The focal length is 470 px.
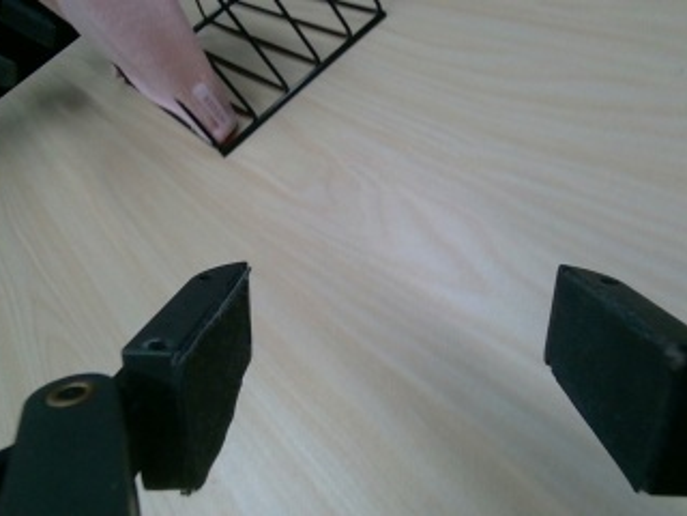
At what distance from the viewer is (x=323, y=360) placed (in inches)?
8.21

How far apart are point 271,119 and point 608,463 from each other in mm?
272

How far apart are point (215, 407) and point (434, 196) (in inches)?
7.05

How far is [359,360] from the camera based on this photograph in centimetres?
20.2

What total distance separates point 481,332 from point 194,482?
0.465 feet

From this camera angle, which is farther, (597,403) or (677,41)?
(677,41)

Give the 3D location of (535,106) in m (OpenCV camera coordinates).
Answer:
(0.102, -0.080, 0.244)

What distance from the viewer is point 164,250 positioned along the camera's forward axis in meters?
0.29

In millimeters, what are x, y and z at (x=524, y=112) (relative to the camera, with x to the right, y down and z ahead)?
(96, -77, 244)

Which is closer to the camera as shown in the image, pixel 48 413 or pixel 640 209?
pixel 48 413

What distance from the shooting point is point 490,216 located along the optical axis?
0.22 metres

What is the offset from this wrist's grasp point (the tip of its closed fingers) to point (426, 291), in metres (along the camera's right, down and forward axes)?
(0.026, 0.008, 0.096)

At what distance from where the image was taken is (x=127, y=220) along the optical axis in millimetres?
317

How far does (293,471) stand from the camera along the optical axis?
187 millimetres

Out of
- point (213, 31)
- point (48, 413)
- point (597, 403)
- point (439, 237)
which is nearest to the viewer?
point (48, 413)

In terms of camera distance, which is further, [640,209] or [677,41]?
[677,41]

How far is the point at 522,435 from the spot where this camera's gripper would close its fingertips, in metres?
0.09

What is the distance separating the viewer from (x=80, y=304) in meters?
0.29

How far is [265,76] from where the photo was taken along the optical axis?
1.163 ft

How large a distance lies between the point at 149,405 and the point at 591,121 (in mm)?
235

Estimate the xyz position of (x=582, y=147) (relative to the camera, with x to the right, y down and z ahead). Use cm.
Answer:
(11.4, -5.3, 21.9)

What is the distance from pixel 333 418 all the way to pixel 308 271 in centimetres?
7.6

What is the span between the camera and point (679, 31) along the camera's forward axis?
238mm

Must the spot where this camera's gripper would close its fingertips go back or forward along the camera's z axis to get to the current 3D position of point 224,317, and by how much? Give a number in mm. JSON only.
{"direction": "back", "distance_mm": 30}

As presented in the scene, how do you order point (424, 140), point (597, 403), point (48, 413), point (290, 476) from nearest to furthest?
point (48, 413) < point (597, 403) < point (290, 476) < point (424, 140)

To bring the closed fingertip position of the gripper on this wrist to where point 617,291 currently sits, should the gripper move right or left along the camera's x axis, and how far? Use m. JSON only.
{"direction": "right", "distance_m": 0.039}

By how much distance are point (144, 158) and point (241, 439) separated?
23.9 centimetres
